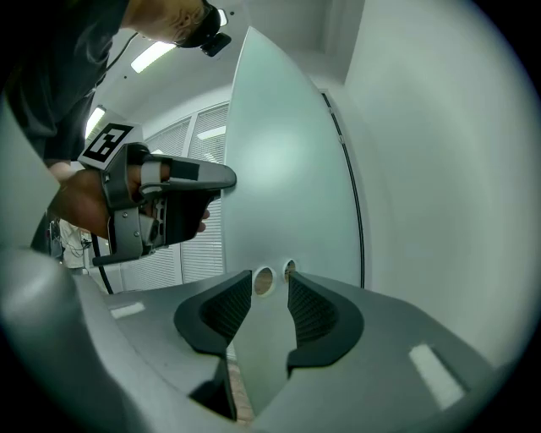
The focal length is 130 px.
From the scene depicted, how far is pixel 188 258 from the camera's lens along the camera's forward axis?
0.815 m

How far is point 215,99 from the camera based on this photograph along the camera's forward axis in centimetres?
99.4

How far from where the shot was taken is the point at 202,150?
0.928 metres

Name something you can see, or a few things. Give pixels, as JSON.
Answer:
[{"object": "white wall", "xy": [440, 169]}]

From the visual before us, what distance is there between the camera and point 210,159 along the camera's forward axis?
2.963 ft

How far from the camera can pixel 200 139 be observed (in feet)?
3.115

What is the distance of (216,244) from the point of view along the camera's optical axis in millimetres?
803

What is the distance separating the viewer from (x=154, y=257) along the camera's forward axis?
84.2 centimetres

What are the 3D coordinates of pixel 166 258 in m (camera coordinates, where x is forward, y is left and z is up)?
(0.827, 0.838, -0.366)

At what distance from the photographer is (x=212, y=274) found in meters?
0.772

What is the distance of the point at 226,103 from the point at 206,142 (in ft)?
1.453

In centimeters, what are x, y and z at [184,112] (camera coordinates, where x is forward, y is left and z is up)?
(104.8, 95.8, 111.9)
